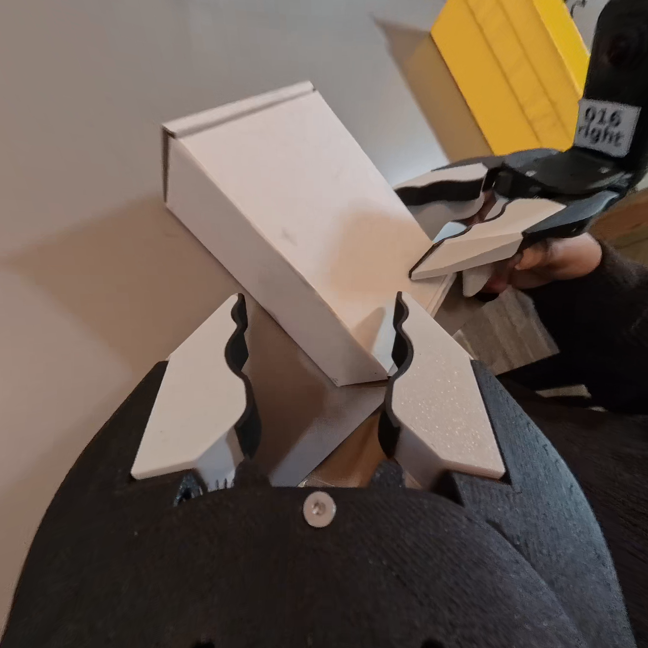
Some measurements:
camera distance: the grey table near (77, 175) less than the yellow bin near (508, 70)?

Yes

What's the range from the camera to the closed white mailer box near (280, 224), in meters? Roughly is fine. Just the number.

0.13

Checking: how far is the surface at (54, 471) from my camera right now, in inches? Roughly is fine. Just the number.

4

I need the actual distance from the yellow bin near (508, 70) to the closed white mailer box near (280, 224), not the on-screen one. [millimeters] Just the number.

448

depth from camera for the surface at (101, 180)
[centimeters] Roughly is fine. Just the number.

15

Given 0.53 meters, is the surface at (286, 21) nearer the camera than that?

Yes

